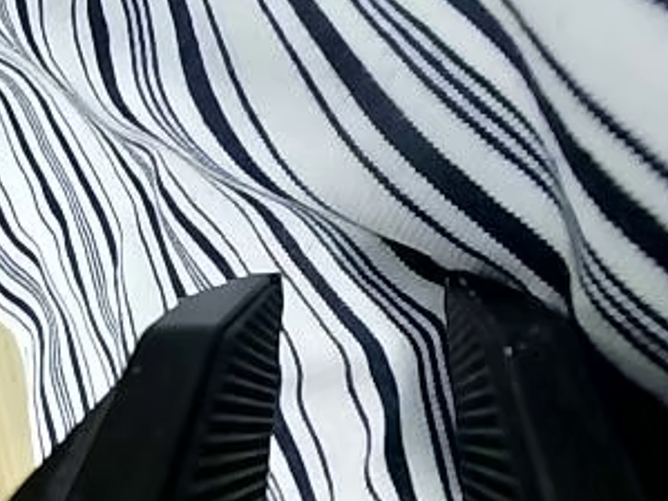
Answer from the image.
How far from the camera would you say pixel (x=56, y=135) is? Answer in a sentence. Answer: Looking through the camera, pixel (x=56, y=135) is about 182mm away.
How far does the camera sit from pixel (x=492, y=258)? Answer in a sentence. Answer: The distance from the camera to pixel (x=492, y=258) is 87mm.
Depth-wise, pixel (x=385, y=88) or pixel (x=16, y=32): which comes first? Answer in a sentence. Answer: Out of pixel (x=385, y=88) and pixel (x=16, y=32), closest to the camera is pixel (x=385, y=88).
